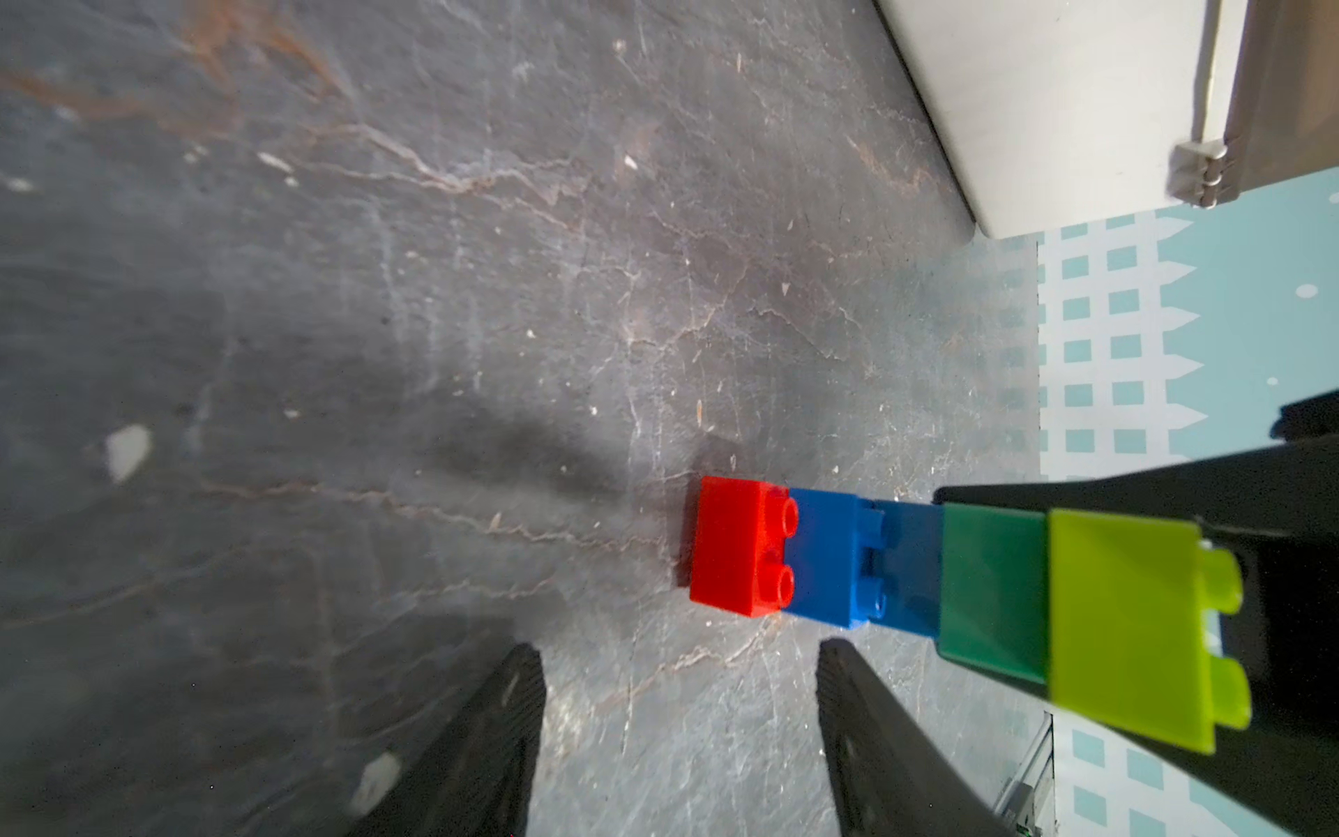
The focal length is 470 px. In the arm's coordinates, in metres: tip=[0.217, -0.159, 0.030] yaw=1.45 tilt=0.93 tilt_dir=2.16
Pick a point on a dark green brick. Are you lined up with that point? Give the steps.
Dark green brick: pixel (993, 591)
Where the gripper would land if it went straight down: (605, 639)
Error right in the picture ≈ 0.051 m
Error up in the picture ≈ 0.013 m
Picture right, in the arm's axes = (cos(yaw), sin(yaw)) = (cos(1.45), sin(1.45)) = (0.121, 0.993)
Picture up, in the arm's axes = (-sin(yaw), cos(yaw)) = (-0.993, 0.121)
Move = error right · picture right + error up · picture up = 0.051 · (0.121, 0.993) + 0.013 · (-0.993, 0.121) = (-0.007, 0.052) m
Target = tip + move = (0.217, -0.159) + (-0.007, 0.052) = (0.210, -0.107) m
Distance to move = √((-0.007)² + 0.052²) = 0.052 m
Lined up (within 0.02 m)? 0.052 ≥ 0.02, so no
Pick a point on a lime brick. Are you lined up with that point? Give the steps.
Lime brick: pixel (1129, 624)
Where the gripper would land if it went straight down: (605, 639)
Error right in the picture ≈ 0.046 m
Error up in the picture ≈ 0.013 m
Picture right, in the arm's axes = (cos(yaw), sin(yaw)) = (cos(1.45), sin(1.45)) = (0.121, 0.993)
Picture up, in the arm's axes = (-sin(yaw), cos(yaw)) = (-0.993, 0.121)
Move = error right · picture right + error up · picture up = 0.046 · (0.121, 0.993) + 0.013 · (-0.993, 0.121) = (-0.007, 0.047) m
Target = tip + move = (0.217, -0.159) + (-0.007, 0.047) = (0.210, -0.112) m
Distance to move = √((-0.007)² + 0.047²) = 0.048 m
Lined up (within 0.02 m)? 0.048 ≥ 0.02, so no
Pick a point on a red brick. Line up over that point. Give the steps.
Red brick: pixel (734, 553)
Where the gripper would land if it went straight down: (605, 639)
Error right in the picture ≈ 0.030 m
Error up in the picture ≈ 0.017 m
Picture right, in the arm's axes = (cos(yaw), sin(yaw)) = (cos(1.45), sin(1.45)) = (0.121, 0.993)
Picture up, in the arm's axes = (-sin(yaw), cos(yaw)) = (-0.993, 0.121)
Move = error right · picture right + error up · picture up = 0.030 · (0.121, 0.993) + 0.017 · (-0.993, 0.121) = (-0.013, 0.032) m
Target = tip + move = (0.217, -0.159) + (-0.013, 0.032) = (0.204, -0.127) m
Distance to move = √((-0.013)² + 0.032²) = 0.035 m
Lined up to begin with (within 0.02 m)? 0.035 ≥ 0.02, so no
